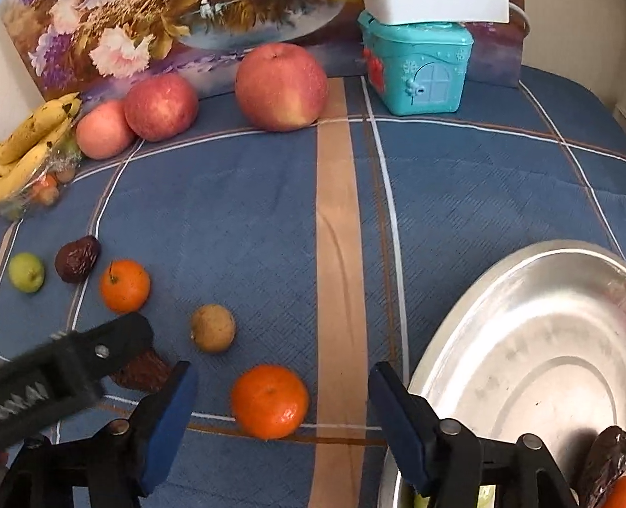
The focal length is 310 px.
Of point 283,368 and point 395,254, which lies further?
point 395,254

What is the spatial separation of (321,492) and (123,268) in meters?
0.176

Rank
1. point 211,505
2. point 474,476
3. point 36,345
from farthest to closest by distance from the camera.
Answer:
point 36,345 > point 211,505 > point 474,476

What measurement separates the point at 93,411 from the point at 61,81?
391 mm

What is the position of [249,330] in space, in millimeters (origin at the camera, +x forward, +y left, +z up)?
(164, 35, -43)

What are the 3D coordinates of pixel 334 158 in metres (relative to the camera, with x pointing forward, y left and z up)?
(0.213, -0.016, 0.069)

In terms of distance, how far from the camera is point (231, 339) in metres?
0.154

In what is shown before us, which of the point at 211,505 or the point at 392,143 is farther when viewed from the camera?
the point at 392,143

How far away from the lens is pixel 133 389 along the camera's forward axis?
141 millimetres

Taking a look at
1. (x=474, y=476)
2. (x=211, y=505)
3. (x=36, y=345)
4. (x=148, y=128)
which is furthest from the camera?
(x=148, y=128)

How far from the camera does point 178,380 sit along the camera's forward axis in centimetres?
8.7

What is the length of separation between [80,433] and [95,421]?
20 millimetres

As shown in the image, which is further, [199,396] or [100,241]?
[100,241]

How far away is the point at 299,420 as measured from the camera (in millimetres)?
123

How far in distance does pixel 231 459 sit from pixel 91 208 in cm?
25.8

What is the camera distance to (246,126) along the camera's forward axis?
254 millimetres

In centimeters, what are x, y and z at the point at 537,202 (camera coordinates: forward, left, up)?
(17.7, -16.4, 4.2)

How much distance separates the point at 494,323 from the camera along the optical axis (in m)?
0.138

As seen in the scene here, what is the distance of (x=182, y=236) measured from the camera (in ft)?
0.656

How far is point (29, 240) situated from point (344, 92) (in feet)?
1.265

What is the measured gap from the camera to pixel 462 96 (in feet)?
0.817

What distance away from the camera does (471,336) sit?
0.130m

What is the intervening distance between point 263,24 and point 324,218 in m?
0.219
